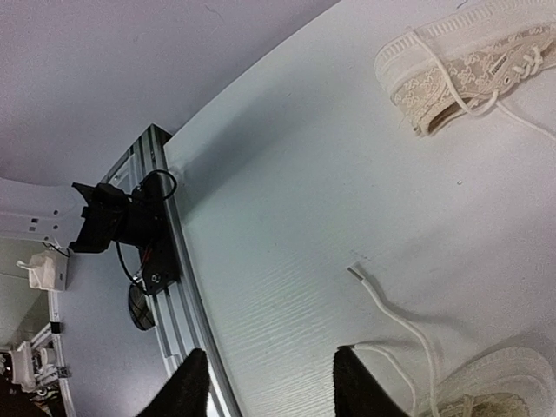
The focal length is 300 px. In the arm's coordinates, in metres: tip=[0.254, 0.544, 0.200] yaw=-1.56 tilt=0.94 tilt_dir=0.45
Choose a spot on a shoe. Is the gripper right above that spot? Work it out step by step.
Shoe: at (495, 43)
Spot straight below the gripper: (380, 326)
Error right in the image ≈ 0.159 m
Error up in the image ≈ 0.210 m
Image right, in the arm's axes = (cos(yaw), sin(yaw)) = (cos(-1.56), sin(-1.56)) = (0.011, -1.000)
Image up, in the arm's axes = (-sin(yaw), cos(yaw)) = (1.000, 0.011)
Move = error right · image right + error up · image up = 0.159 · (0.011, -1.000) + 0.210 · (1.000, 0.011) = (0.212, -0.157) m
New position = tip + move = (0.254, 0.544) + (0.212, -0.157) = (0.466, 0.387) m
Distance to move = √(0.212² + (-0.157)²) = 0.264 m
Lined up (within 0.02 m)? 0.264 ≥ 0.02, so no
